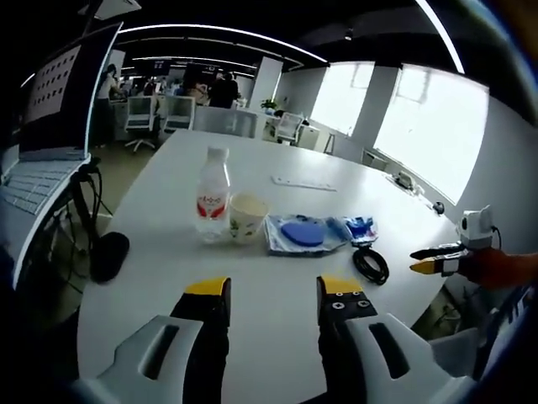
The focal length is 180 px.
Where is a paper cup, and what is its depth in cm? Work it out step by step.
Position in the image: (249, 212)
Opposite edges: (249, 194), (249, 241)
Span in the image = 241 - 194 = 47 px
Actual span ≈ 8.8 cm
Distance from the camera = focal length * actual span / span in the image = 180 * 8.8 / 47 = 33.7 cm
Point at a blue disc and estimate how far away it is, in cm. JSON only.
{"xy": [307, 235], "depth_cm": 38.7}
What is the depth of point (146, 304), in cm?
16.6
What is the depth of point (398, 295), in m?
0.293
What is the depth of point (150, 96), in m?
1.716
